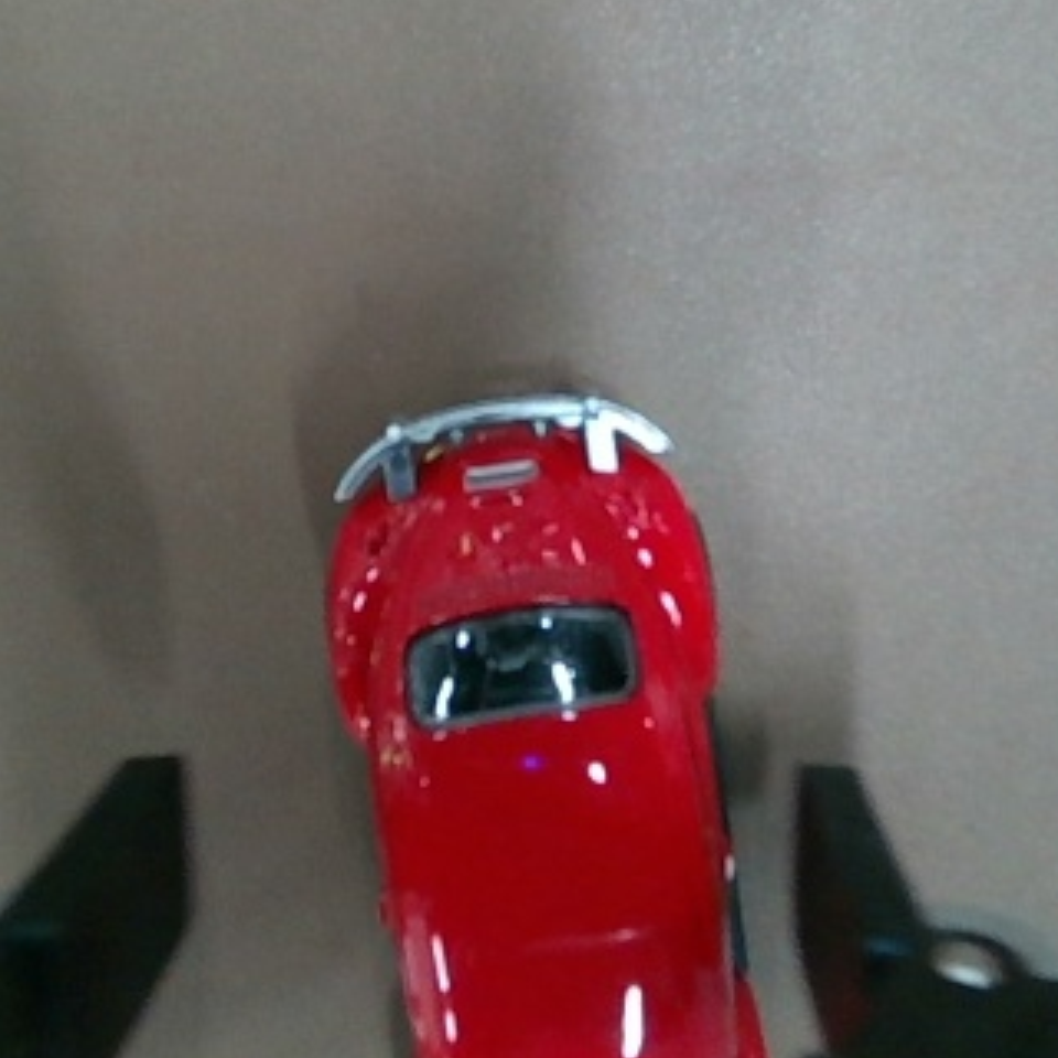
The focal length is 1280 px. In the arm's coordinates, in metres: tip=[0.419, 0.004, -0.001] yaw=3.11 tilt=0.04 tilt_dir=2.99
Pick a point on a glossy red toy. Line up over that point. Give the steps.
Glossy red toy: at (540, 828)
Going straight down, the gripper lands at: (502, 817)
Gap right in the picture ≈ 0.005 m
Gap up in the picture ≈ 0.014 m
Picture right, in the arm's axes = (cos(yaw), sin(yaw)) = (cos(3.11), sin(3.11)) = (-1.000, 0.032)
Picture up, in the arm's axes = (-sin(yaw), cos(yaw)) = (-0.032, -1.000)
Move = gap right * picture right + gap up * picture up = 0.005 * (-1.000, 0.032) + 0.014 * (-0.032, -1.000) = (-0.005, -0.014) m
Goal = tip + move = (0.419, 0.004) + (-0.005, -0.014) = (0.414, -0.010) m
Length of the move = sqrt((-0.005)^2 + (-0.014)^2) = 0.015 m
Lined up before the move (within 0.02 m)? 0.015 < 0.02, so yes
